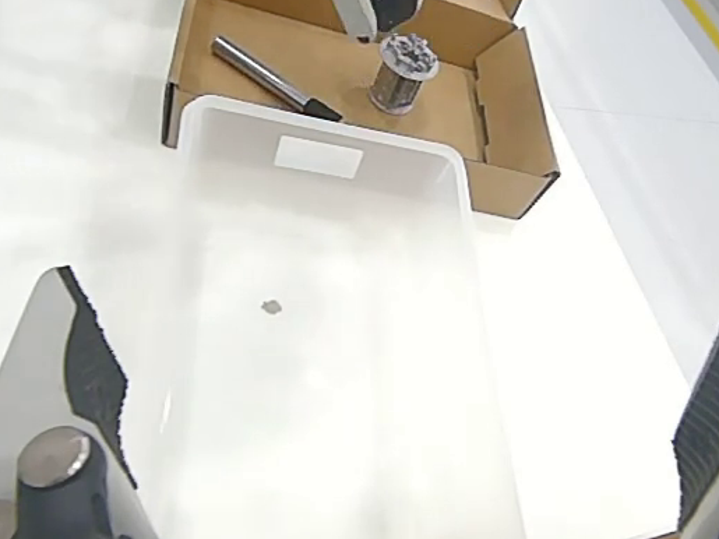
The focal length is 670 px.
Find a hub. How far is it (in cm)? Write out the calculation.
Position in the image: (402, 69)
Edge pixels: (395, 114), (416, 34)
Size in the image = sqrt((416 - 395)^2 + (114 - 34)^2) = 83 px
Physical size: about 7.2 cm
Distance from the camera = focal length * physical size / size in the image = 670 * 7.2 / 83 = 58.1 cm
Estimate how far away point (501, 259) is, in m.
0.559
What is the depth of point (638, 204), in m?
1.630
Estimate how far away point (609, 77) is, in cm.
190.5
